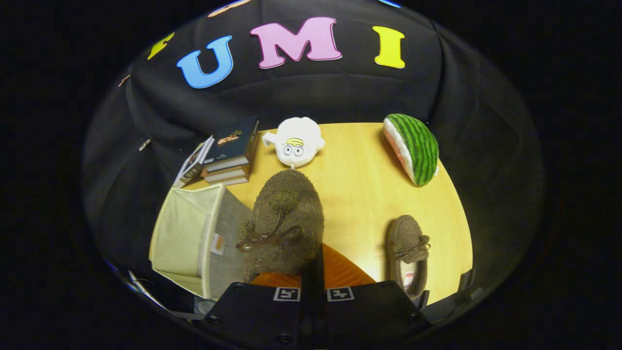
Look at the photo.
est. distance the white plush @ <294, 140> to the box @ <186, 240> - 18 in
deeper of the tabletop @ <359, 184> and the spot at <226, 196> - the tabletop @ <359, 184>
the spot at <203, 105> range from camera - 23 in
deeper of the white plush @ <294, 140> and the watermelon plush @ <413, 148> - the white plush
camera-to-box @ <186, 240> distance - 12 in
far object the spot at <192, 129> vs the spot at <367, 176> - the spot at <192, 129>
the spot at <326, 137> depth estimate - 23 in
